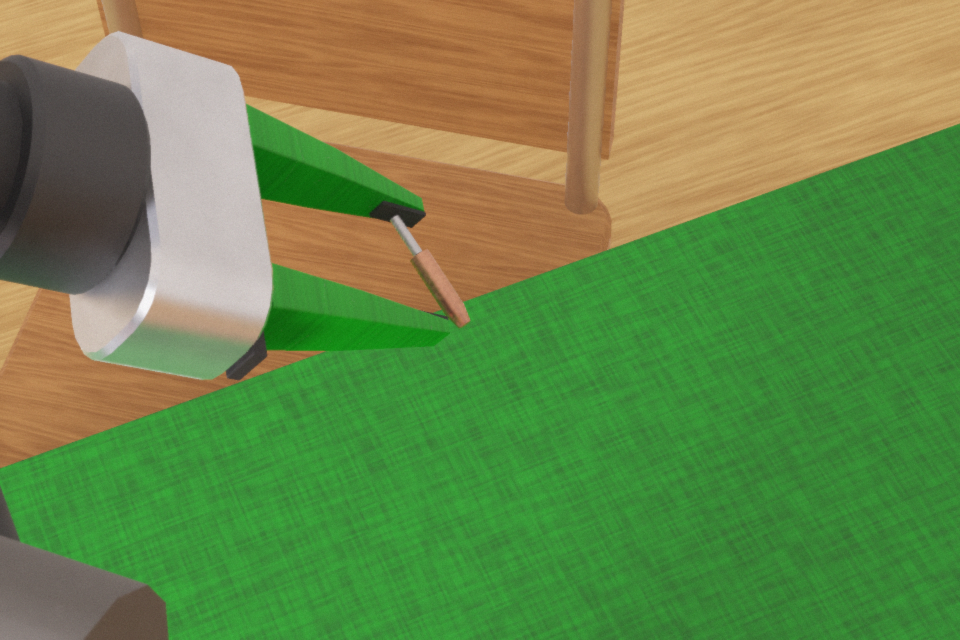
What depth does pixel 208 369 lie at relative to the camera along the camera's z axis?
0.615 meters

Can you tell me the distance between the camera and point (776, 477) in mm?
897

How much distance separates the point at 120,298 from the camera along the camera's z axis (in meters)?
0.591

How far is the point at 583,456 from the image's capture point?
2.967ft

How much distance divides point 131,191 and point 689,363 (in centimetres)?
42.0

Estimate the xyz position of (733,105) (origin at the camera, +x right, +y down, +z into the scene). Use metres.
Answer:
(0.304, -0.257, 2.200)

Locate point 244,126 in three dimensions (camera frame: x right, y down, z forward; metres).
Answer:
(-0.081, -0.067, 0.634)

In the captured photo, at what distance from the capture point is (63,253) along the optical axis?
0.580 m

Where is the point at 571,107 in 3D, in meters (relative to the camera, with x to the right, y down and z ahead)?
(0.071, -0.165, 1.421)

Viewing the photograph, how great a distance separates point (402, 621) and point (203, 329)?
298 mm

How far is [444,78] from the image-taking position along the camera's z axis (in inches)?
56.70

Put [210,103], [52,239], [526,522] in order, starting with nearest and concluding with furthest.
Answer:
1. [52,239]
2. [210,103]
3. [526,522]

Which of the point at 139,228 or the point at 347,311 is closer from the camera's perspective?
the point at 139,228

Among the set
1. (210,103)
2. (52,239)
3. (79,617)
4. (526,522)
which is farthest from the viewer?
(526,522)

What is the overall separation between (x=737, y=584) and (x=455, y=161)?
1.334m

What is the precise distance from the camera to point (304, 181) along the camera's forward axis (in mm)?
678

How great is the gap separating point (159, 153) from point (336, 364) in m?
0.346

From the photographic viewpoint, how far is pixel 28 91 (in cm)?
57.2

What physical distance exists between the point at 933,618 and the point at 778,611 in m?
0.072

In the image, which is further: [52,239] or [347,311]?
[347,311]

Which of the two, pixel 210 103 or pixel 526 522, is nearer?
pixel 210 103

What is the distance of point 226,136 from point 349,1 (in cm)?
79.1

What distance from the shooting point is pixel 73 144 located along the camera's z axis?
1.871 ft
